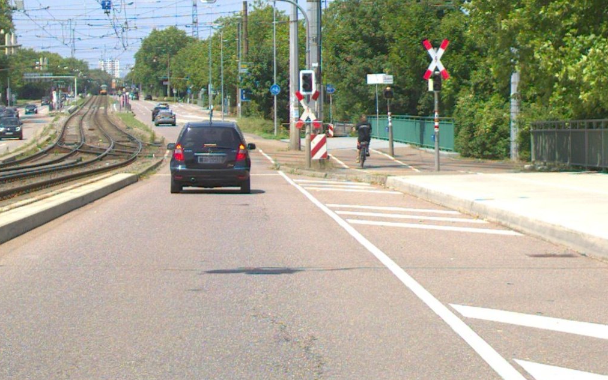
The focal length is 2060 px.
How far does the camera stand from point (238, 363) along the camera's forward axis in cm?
1213

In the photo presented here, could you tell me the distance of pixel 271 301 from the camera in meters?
16.1

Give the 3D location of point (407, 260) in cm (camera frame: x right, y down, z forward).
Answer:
(104, 71, 2083)

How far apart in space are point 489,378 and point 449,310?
3942 mm

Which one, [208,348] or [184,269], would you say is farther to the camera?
[184,269]

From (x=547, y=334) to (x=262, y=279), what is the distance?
4.92 meters

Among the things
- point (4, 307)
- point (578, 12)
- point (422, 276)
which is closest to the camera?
point (4, 307)

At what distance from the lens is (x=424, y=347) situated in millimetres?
12925

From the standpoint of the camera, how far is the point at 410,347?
1292cm

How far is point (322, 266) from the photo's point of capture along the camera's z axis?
65.4 feet

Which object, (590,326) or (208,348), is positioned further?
(590,326)

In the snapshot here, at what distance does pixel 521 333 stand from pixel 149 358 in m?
2.77

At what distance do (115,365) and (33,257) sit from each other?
9040mm

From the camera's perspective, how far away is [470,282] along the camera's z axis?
59.2ft

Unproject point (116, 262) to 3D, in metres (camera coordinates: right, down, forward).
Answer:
(-1.83, 0.70, 20.07)

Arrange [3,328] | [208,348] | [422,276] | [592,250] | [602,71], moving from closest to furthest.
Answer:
[208,348] < [3,328] < [422,276] < [592,250] < [602,71]

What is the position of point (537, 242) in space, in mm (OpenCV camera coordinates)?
(2722, 607, 24088)

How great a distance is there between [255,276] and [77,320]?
4.24m

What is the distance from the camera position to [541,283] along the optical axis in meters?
18.0

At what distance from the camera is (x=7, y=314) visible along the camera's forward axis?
1492 cm

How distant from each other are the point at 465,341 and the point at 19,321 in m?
3.21

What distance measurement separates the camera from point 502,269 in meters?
19.6

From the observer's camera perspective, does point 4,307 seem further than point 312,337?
Yes
